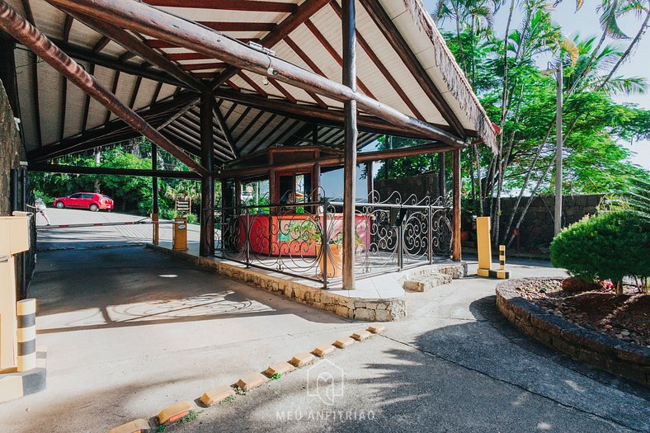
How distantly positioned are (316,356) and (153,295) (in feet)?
10.4

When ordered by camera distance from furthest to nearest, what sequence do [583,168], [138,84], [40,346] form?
[583,168]
[138,84]
[40,346]

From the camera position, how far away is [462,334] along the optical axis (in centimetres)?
318

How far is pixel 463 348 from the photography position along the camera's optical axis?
9.27ft

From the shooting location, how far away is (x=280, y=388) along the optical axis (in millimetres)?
2105

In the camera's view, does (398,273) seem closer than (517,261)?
Yes

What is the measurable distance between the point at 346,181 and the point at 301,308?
5.74ft

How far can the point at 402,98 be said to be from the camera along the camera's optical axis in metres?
5.57

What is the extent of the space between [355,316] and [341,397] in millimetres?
1582

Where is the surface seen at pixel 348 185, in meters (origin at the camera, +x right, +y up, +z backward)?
(0.30, 0.39, -3.85)

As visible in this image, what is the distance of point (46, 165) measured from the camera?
8844 millimetres

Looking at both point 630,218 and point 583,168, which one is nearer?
point 630,218

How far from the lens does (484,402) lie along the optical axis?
1970 millimetres

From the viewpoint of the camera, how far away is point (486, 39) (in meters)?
11.6

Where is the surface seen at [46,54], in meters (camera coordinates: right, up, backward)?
(-2.78, 1.62, -3.04)

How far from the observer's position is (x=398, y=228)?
511 cm

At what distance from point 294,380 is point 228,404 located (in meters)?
0.49

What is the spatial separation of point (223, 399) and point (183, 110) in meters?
7.55

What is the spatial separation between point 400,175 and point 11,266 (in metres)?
14.6

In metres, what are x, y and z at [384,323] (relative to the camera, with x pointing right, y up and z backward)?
(0.68, -1.22, -3.46)

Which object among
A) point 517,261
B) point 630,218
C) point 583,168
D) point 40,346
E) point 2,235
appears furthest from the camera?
point 583,168

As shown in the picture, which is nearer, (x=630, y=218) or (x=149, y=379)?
(x=149, y=379)

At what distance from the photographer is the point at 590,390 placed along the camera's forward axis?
215 cm
